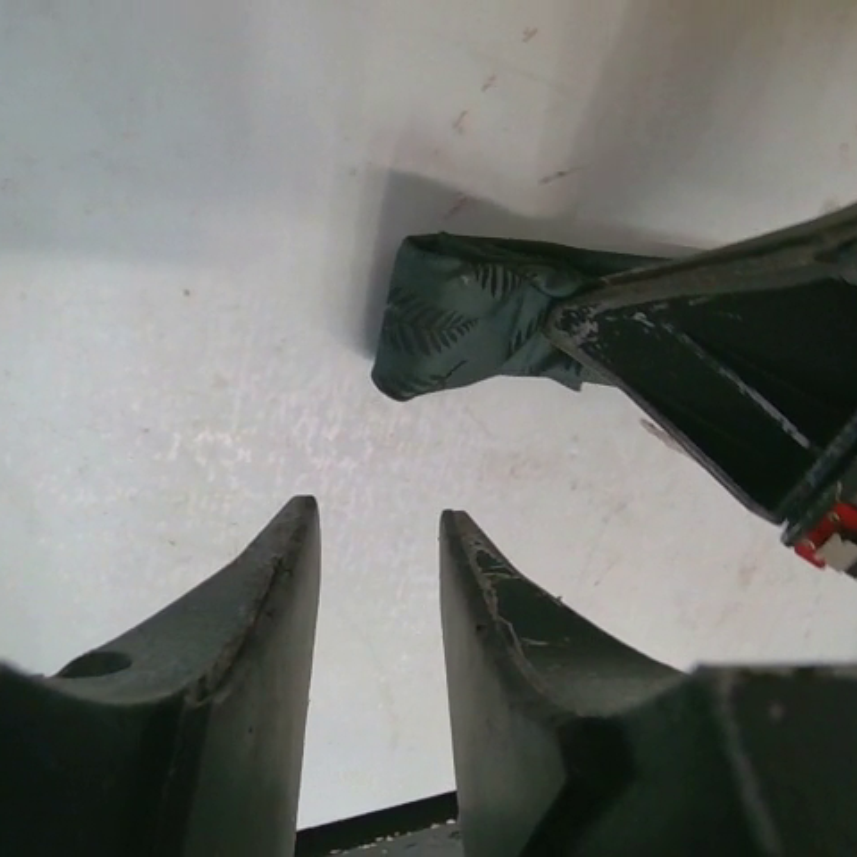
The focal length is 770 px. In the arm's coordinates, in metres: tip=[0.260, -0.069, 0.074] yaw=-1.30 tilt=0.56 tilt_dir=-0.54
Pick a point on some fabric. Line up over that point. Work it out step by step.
Fabric: at (477, 293)
Where the gripper would land: (267, 383)
Error right in the image ≈ 0.050 m
Error up in the image ≈ 0.024 m
Image right, in the arm's axes = (cos(yaw), sin(yaw)) = (cos(-1.30), sin(-1.30)) = (0.267, -0.964)
Image up, in the arm's axes = (-sin(yaw), cos(yaw)) = (0.964, 0.267)
Move = error right × image right + error up × image up = 0.050 × (0.267, -0.964) + 0.024 × (0.964, 0.267) = (0.036, -0.042) m
Goal = tip + move = (0.260, -0.069) + (0.036, -0.042) = (0.296, -0.111) m
Distance to move = √(0.036² + (-0.042)²) = 0.055 m
Lined up to begin with (within 0.02 m)? 0.055 ≥ 0.02, so no
